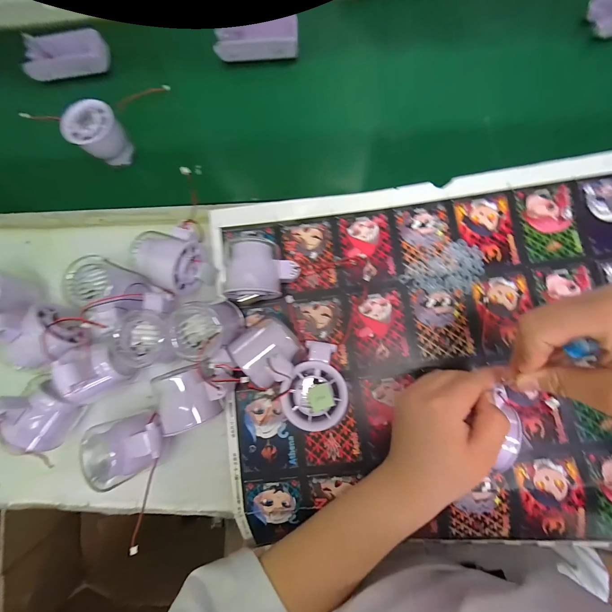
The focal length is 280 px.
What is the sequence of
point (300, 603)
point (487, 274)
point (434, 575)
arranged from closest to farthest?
point (300, 603)
point (434, 575)
point (487, 274)

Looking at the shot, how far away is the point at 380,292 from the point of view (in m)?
0.31

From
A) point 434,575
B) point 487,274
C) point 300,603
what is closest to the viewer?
point 300,603

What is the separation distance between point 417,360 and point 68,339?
14.77 inches

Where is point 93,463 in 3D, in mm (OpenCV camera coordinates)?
(-196, 146, 258)

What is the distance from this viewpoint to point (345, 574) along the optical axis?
0.23m

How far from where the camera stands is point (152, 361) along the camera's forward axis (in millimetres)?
287

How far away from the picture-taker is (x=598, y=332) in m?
0.15

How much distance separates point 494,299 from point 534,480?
17.8 centimetres

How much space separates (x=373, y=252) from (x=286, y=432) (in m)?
0.22

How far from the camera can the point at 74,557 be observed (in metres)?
0.58

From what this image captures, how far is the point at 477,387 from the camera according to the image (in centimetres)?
23.0

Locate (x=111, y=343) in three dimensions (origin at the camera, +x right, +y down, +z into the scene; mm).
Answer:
(-192, 37, 277)

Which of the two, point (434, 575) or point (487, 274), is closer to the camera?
point (434, 575)

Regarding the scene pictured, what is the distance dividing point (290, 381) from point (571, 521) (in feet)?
0.98

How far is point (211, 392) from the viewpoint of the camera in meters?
0.27

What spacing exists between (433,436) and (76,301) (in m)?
0.36

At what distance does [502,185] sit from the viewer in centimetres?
31.8

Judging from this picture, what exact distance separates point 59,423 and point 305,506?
0.884ft

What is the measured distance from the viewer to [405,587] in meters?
0.23

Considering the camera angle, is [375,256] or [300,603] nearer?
[300,603]

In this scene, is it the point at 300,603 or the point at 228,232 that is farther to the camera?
the point at 228,232

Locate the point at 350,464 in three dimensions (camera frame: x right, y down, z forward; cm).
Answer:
(4.6, 16.3, 28.9)
